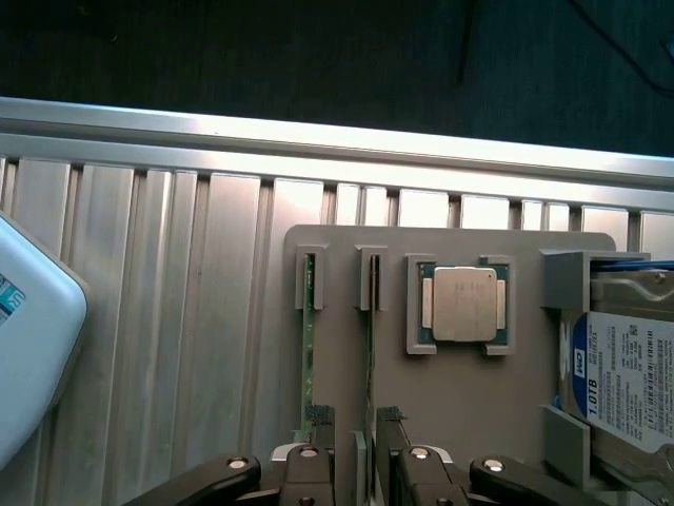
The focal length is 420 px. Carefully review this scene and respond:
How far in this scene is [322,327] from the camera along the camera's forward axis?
25.2 cm

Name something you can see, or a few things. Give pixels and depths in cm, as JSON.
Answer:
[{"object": "hard drive", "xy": [632, 369], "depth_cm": 19.1}, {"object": "processor", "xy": [463, 304], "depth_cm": 24.0}, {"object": "ram", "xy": [369, 349], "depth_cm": 23.7}, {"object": "grey holder", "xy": [453, 401], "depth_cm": 25.1}, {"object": "slatted aluminium counter", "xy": [159, 317], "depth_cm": 25.6}]

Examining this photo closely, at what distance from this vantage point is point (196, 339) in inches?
10.08

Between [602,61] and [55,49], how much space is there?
1544 millimetres

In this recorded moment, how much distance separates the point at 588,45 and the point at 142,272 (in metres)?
1.43

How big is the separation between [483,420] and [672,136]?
137.3cm

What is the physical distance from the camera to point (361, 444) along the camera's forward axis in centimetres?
23.6

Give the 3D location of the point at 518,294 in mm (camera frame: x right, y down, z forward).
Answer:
(113, 23, 256)

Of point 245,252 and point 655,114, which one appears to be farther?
point 655,114

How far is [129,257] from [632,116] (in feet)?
4.67

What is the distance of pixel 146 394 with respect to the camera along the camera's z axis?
254 millimetres

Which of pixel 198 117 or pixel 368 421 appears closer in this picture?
pixel 368 421

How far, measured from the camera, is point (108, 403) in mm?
252

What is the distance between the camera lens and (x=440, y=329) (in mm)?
239

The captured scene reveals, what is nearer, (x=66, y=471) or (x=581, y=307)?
(x=581, y=307)

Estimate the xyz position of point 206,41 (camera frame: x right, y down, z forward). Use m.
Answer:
(-0.356, -0.595, 1.132)

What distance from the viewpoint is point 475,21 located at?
46.53 inches

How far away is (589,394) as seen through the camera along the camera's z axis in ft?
0.72
